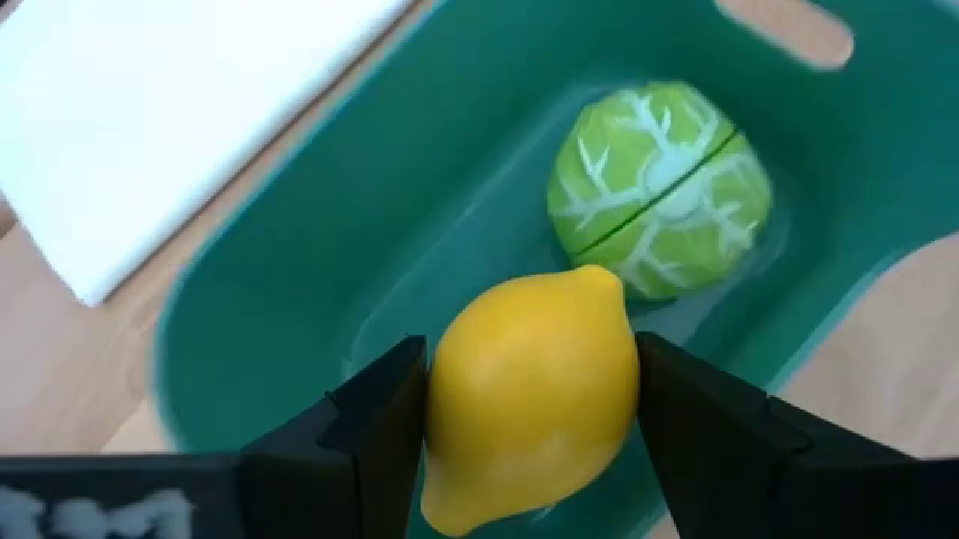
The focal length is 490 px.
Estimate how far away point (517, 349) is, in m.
0.10
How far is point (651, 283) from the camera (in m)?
0.13
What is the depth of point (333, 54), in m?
0.18
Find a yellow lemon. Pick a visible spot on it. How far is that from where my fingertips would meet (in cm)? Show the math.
Where the fingertips would meet: at (528, 354), depth ≈ 10.9 cm
Yellow lemon: at (534, 372), depth ≈ 9.3 cm
Ahead = object depth - fingertip depth = 9.3 - 10.9 = -1.6 cm
Right of the fingertips ≈ 0.0 cm
Down from the fingertips ≈ 0.1 cm
Straight-line distance = √(ahead² + right² + down²) = √((-1.6)² + 0.0² + 0.1²) = 1.6 cm
